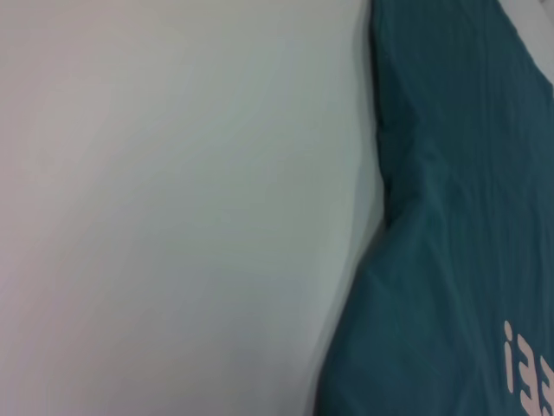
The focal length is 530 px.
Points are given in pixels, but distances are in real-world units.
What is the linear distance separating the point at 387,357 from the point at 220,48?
0.147 m

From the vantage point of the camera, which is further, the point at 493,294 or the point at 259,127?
the point at 493,294

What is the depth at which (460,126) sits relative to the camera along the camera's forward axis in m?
0.406

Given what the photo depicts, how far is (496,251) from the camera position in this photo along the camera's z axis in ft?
1.259

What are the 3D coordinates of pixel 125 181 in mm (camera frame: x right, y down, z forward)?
(-44, -9, 160)

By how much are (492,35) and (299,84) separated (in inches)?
15.85

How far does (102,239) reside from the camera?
14.8cm

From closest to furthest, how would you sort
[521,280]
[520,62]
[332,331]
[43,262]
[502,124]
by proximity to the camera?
[43,262] → [332,331] → [521,280] → [502,124] → [520,62]

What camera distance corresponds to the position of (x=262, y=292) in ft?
0.627

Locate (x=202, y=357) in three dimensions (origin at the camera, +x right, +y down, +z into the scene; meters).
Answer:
(-0.021, 0.045, 0.163)

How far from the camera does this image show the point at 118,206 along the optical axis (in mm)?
156

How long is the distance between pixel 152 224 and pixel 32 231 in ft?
0.122

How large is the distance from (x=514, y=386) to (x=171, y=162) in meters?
0.278

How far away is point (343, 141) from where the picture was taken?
270 mm

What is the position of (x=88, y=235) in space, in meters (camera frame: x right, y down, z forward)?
(-0.050, 0.007, 0.146)

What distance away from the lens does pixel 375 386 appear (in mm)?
213

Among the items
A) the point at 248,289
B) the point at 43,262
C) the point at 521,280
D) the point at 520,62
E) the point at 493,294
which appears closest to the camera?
the point at 43,262

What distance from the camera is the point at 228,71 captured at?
215 millimetres

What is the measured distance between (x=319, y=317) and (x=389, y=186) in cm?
10.3

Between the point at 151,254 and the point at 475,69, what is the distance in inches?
16.43

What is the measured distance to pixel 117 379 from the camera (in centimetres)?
14.0

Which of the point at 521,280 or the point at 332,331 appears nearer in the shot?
the point at 332,331

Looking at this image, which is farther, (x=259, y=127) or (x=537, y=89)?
(x=537, y=89)
